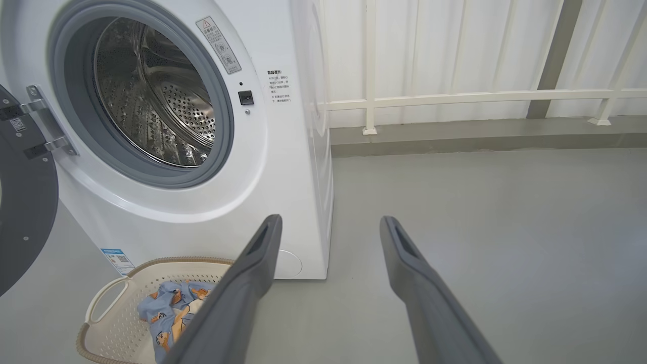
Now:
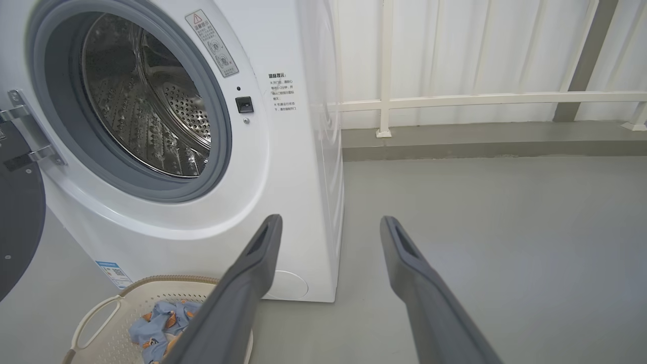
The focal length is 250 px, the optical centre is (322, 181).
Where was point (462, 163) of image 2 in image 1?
[443, 157]
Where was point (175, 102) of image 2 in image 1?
[172, 100]
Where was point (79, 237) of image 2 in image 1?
[85, 226]
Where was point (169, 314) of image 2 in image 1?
[174, 292]
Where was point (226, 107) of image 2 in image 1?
[230, 100]
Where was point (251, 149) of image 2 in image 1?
[251, 137]
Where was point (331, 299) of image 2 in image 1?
[323, 276]
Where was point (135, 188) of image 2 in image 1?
[143, 176]
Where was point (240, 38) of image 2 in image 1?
[244, 41]
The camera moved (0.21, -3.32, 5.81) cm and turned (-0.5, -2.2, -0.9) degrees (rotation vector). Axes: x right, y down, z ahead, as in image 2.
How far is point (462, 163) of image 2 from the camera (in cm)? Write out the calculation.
Same point in image 1: (443, 157)
Lens distortion: small
Corrected for the turn = (443, 157) rotated by (0.5, 2.2, 0.9) degrees = (456, 156)
Parallax in y = 156 - 163 = -7 px, too small to triangulate
Depth by eye ≈ 104.6 cm
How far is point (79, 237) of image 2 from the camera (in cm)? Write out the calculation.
Same point in image 1: (85, 226)
Lens distortion: too large to triangulate
Depth by eye ≈ 53.0 cm
